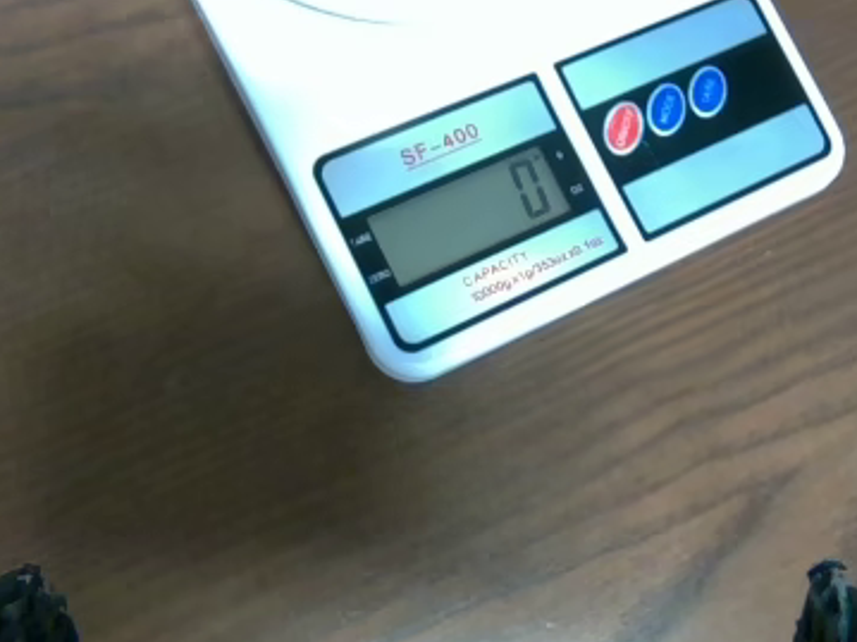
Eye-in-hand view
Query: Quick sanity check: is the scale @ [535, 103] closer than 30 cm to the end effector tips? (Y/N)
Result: Y
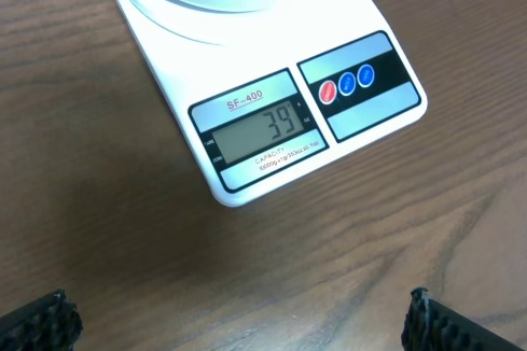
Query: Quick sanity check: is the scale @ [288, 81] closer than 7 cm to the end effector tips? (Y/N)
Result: N
